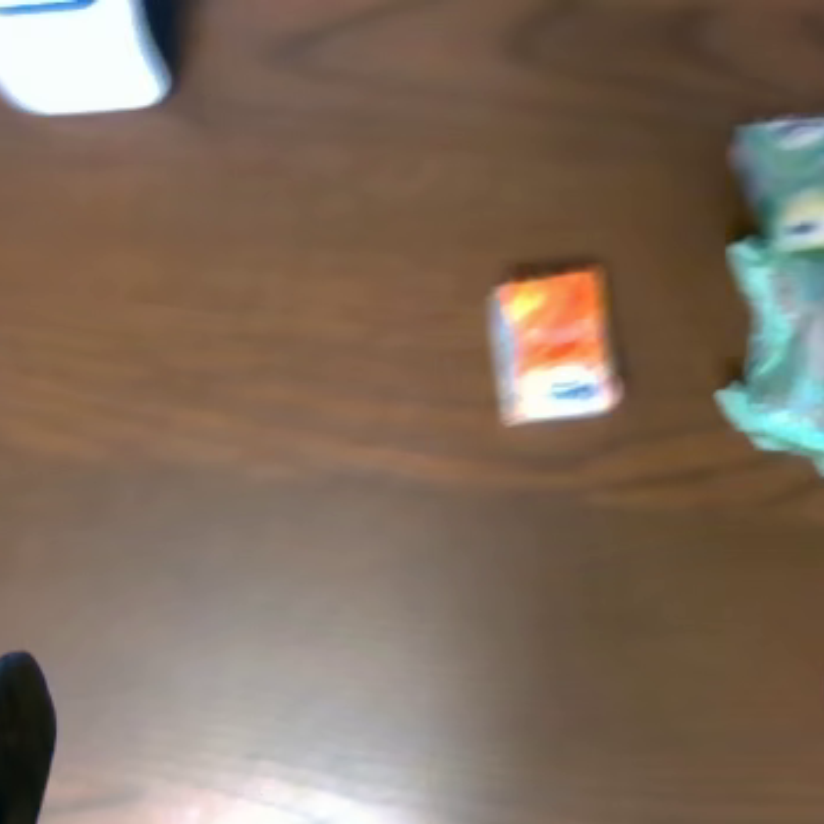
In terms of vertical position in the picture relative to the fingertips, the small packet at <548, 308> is further up.
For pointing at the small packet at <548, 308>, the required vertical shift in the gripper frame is down.
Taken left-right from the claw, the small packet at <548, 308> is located 0.065 metres to the right.
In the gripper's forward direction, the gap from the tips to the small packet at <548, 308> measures 0.311 metres.
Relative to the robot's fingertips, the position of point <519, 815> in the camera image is lower.
